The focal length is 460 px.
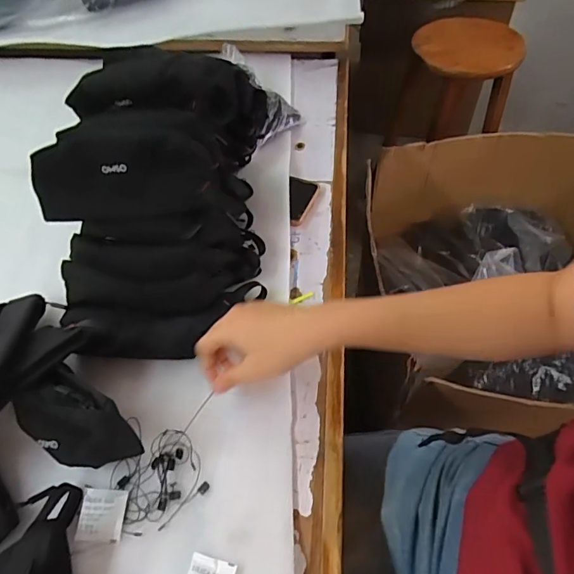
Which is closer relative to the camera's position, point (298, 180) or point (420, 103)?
point (298, 180)

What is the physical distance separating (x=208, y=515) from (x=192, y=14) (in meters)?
0.946

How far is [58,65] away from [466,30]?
1.027 m

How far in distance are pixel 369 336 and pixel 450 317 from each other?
0.229 feet

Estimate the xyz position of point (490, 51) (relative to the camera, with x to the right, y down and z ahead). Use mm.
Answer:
(524, -609, 1184)

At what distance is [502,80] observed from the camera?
1280 millimetres

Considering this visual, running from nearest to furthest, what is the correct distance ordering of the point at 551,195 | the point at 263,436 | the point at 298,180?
1. the point at 263,436
2. the point at 298,180
3. the point at 551,195

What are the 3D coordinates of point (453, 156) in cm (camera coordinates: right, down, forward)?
(36.6, -28.8, 100.9)

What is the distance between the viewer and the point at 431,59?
115.3cm

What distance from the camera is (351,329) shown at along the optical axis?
1.283 ft

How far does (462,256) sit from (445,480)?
73.1 cm

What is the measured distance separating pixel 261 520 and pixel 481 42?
4.263 feet

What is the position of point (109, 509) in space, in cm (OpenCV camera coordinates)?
(-15.6, 19.5, 40.4)

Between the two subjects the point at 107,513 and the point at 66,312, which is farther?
the point at 66,312

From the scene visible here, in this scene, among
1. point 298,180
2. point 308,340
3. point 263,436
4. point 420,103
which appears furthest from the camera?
point 420,103

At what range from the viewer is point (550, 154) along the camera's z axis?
3.397 ft

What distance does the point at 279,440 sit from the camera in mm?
446

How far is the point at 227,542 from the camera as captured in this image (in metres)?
0.383

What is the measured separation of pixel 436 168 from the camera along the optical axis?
1023mm

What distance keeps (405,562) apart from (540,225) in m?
0.935

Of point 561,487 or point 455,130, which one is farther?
point 455,130

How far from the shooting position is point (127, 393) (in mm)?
470

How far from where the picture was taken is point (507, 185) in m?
1.079
